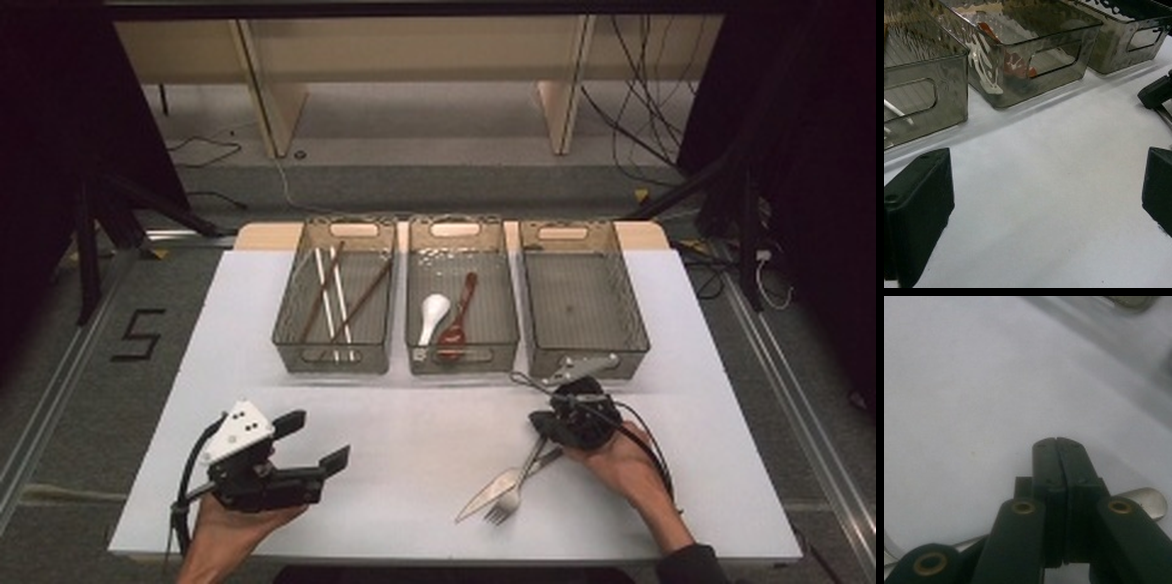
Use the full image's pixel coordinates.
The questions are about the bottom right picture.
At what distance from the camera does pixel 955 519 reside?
11.1 cm

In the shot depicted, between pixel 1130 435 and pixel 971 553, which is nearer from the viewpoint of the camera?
pixel 971 553

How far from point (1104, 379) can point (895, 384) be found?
0.320 ft

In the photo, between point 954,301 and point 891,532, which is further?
point 954,301

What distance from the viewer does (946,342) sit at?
14.1 centimetres

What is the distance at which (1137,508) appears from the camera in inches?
2.68

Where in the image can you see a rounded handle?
[1147,502]

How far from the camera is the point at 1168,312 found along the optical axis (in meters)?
0.135

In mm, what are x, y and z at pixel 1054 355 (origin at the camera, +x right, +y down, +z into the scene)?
(13, -39, 133)

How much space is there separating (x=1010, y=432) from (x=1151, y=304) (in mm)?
93

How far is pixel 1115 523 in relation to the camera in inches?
2.49

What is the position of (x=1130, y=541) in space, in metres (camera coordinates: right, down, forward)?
(0.021, 0.021, 0.057)

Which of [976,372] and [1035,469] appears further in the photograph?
[976,372]

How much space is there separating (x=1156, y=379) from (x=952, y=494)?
0.100 metres

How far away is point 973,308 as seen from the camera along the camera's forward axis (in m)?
0.147

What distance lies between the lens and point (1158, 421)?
11.7 cm

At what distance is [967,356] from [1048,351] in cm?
3.9

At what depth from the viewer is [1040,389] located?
0.127 m
